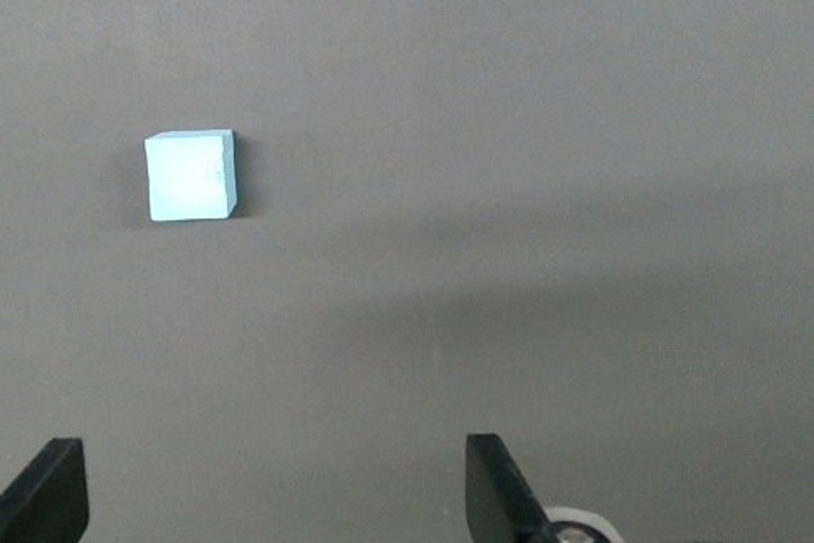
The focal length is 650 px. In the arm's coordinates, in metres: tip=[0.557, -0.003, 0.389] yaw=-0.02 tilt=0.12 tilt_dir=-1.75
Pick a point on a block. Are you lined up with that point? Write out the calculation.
Block: at (189, 162)
Going straight down, the gripper lands at: (315, 211)
Error right in the picture ≈ -0.092 m
Error up in the picture ≈ 0.049 m
Picture right, in the arm's axes = (cos(yaw), sin(yaw)) = (cos(-0.02), sin(-0.02)) = (1.000, -0.020)
Picture up, in the arm's axes = (-sin(yaw), cos(yaw)) = (0.020, 1.000)
Move = error right × picture right + error up × picture up = -0.092 × (1.000, -0.020) + 0.049 × (0.020, 1.000) = (-0.091, 0.051) m
Goal = tip + move = (0.557, -0.003) + (-0.091, 0.051) = (0.466, 0.048) m
Length of the move = √((-0.091)² + 0.051²) = 0.104 m
Lined up (within 0.02 m)? 0.104 ≥ 0.02, so no
